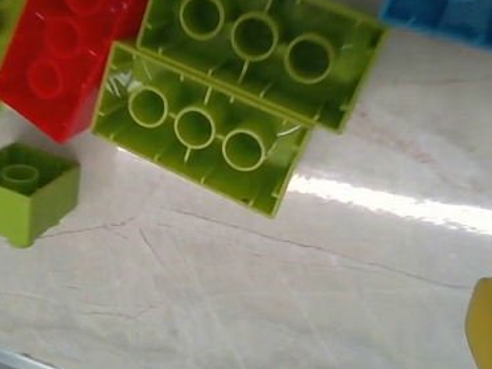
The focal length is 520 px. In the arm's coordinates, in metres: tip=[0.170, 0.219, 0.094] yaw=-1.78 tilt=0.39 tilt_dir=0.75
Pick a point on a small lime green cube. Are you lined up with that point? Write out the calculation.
Small lime green cube: pixel (17, 189)
Going straight down, the gripper lands at: (276, 182)
Gap right in the picture: about -0.088 m
Gap up in the picture: about -0.010 m
Picture right, in the arm's axes = (cos(yaw), sin(yaw)) = (cos(-1.78), sin(-1.78)) = (-0.208, -0.978)
Picture up, in the arm's axes = (-sin(yaw), cos(yaw)) = (0.978, -0.208)
Move = gap right * picture right + gap up * picture up = -0.088 * (-0.208, -0.978) + (-0.010) * (0.978, -0.208) = (0.009, 0.088) m
Goal = tip + move = (0.170, 0.219) + (0.009, 0.088) = (0.179, 0.307) m
Distance to move = sqrt(0.009^2 + 0.088^2) = 0.088 m
Lined up (within 0.02 m)? 0.088 >= 0.02, so no
